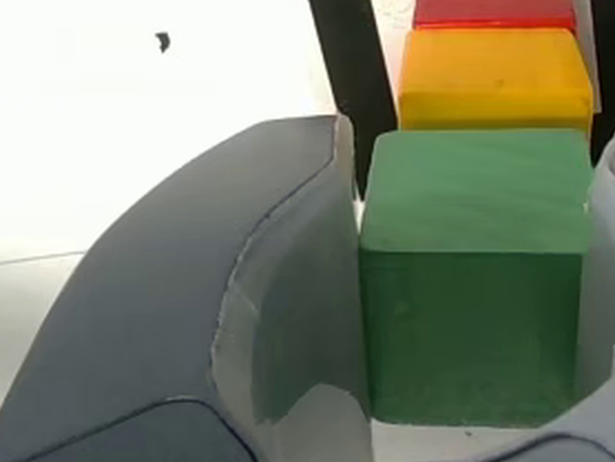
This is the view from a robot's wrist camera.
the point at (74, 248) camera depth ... 31.4 cm
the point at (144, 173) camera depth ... 29.2 cm
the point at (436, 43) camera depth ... 20.0 cm
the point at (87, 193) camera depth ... 30.0 cm
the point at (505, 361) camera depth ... 12.4 cm
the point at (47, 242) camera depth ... 31.3 cm
